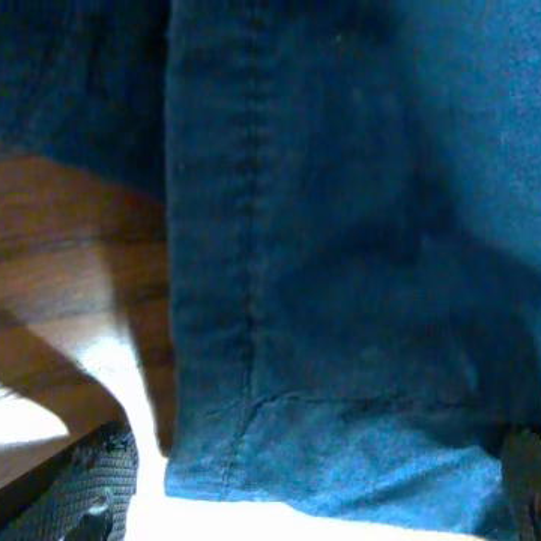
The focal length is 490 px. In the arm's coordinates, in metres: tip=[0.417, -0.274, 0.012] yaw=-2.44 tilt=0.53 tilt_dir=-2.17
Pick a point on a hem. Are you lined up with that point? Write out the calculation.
Hem: at (289, 438)
Spot straight below the gripper: (316, 443)
Offset right in the image ≈ -0.006 m
Offset up in the image ≈ 0.004 m
Image right, in the arm's axes = (cos(yaw), sin(yaw)) = (cos(-2.44), sin(-2.44)) = (-0.764, -0.645)
Image up, in the arm's axes = (-sin(yaw), cos(yaw)) = (0.645, -0.764)
Move = offset right · image right + offset up · image up = -0.006 · (-0.764, -0.645) + 0.004 · (0.645, -0.764) = (0.007, 0.001) m
New position = tip + move = (0.417, -0.274) + (0.007, 0.001) = (0.424, -0.273) m
Distance to move = √(0.007² + 0.001²) = 0.007 m
Lined up (within 0.02 m)? 0.007 < 0.02, so yes
